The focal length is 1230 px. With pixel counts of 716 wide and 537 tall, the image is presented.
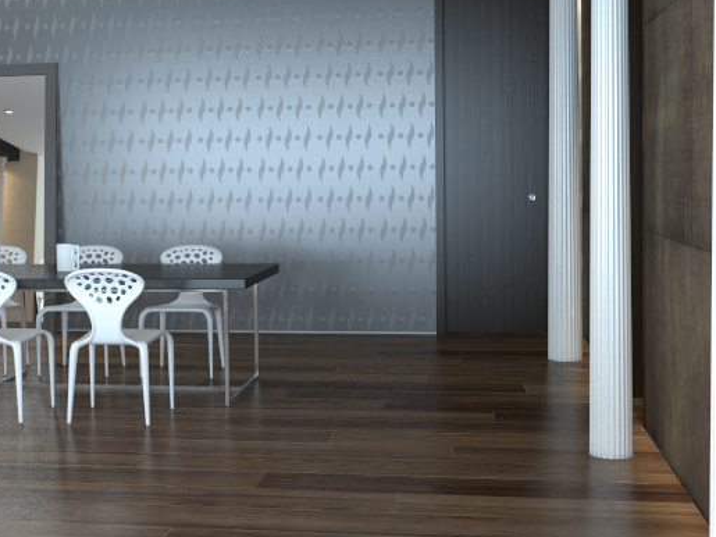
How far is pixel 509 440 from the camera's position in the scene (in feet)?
20.1

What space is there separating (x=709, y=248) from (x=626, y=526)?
1.05 m

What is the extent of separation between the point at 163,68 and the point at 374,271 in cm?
244

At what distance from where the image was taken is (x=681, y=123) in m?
5.14

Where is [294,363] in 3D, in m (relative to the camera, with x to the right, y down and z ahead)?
(-0.44, 0.66, 8.55)

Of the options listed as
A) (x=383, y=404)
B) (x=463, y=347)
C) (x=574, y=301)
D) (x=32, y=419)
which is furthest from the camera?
(x=463, y=347)

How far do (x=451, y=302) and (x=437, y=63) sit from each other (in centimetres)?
194

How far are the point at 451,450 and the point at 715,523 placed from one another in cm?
309

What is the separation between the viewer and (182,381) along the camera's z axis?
25.6ft

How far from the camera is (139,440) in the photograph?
19.9ft

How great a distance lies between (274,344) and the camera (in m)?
9.54

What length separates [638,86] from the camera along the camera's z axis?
23.4 feet

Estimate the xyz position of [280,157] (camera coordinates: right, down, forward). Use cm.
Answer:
(-64, -91, 1013)

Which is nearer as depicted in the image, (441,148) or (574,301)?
(574,301)

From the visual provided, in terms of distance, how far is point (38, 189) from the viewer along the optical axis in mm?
10237

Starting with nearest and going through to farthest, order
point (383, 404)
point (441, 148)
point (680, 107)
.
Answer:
1. point (680, 107)
2. point (383, 404)
3. point (441, 148)

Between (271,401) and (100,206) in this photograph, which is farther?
(100,206)

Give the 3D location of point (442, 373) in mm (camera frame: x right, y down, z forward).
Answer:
(544, 680, 8133)

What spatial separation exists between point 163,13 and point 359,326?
307cm

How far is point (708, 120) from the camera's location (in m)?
4.56

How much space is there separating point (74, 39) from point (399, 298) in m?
3.49

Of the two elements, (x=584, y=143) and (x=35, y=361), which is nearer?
(x=35, y=361)

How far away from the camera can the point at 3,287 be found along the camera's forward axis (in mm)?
6949
